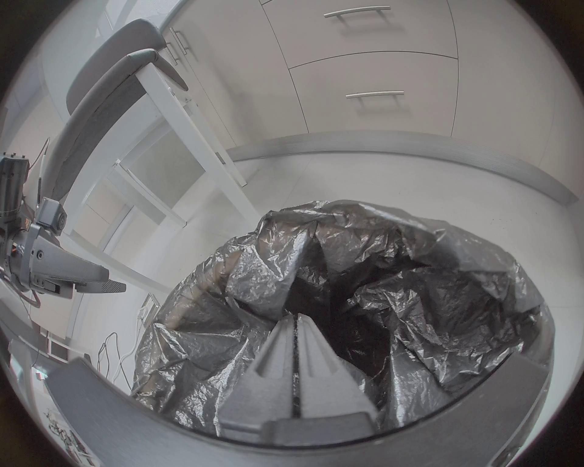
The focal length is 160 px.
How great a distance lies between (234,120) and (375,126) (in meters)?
0.54

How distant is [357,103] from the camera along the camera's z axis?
34.9 centimetres

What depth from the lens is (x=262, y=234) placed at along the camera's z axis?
0.08 metres

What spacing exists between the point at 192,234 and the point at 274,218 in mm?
622

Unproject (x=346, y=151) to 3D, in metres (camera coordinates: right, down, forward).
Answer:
(0.217, -0.320, 0.557)

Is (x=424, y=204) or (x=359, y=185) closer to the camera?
(x=424, y=204)

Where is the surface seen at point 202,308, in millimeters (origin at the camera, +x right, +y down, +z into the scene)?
(-49, 42, 75)

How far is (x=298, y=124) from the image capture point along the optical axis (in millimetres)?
483

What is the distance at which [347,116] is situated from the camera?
393mm

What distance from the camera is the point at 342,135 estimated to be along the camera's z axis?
1.598 feet

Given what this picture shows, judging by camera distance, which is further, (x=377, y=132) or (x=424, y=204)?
(x=377, y=132)

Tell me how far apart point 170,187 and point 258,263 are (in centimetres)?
104.3

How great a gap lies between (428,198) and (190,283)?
500mm

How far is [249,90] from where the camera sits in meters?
0.42

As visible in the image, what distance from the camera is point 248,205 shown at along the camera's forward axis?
29.1 cm

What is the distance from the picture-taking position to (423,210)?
0.32 metres

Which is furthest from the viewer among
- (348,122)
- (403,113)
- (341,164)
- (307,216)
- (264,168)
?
(264,168)

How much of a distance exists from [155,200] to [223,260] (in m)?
0.67

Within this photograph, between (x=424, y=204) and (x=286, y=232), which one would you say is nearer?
(x=286, y=232)

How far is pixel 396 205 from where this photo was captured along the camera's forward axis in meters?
0.36

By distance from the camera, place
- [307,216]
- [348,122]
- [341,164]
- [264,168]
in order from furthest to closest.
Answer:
1. [264,168]
2. [341,164]
3. [348,122]
4. [307,216]

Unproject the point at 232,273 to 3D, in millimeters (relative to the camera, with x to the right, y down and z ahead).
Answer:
(-30, 21, 76)

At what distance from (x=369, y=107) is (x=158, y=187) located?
1053mm
